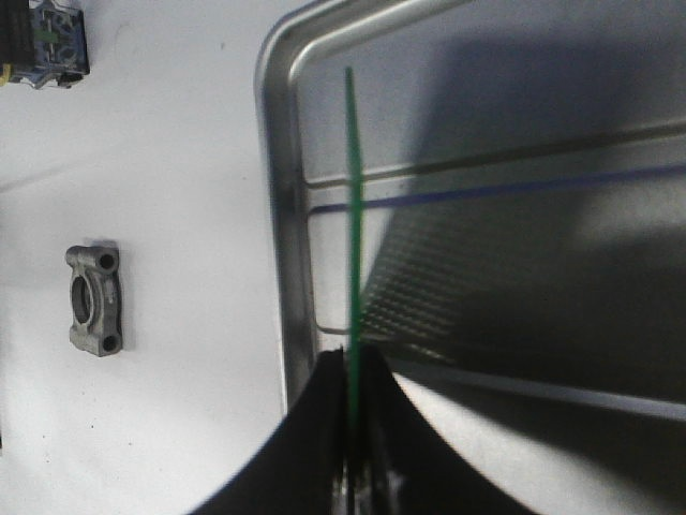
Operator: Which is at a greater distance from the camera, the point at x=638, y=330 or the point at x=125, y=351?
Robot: The farther one is the point at x=125, y=351.
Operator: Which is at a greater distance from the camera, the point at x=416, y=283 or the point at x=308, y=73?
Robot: The farther one is the point at x=308, y=73.
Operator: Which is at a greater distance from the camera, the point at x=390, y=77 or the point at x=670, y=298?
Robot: The farther one is the point at x=390, y=77.
